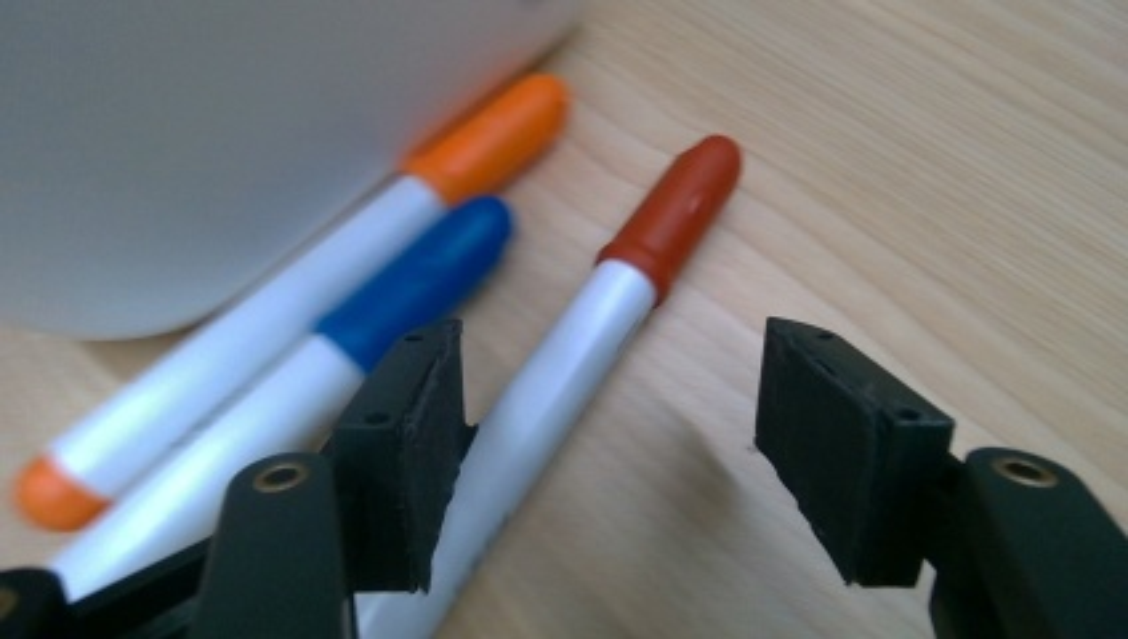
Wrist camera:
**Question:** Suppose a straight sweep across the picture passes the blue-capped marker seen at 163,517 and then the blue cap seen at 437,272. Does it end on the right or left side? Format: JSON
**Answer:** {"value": "right"}

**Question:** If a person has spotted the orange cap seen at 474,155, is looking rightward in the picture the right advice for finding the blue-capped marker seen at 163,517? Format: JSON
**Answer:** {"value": "no"}

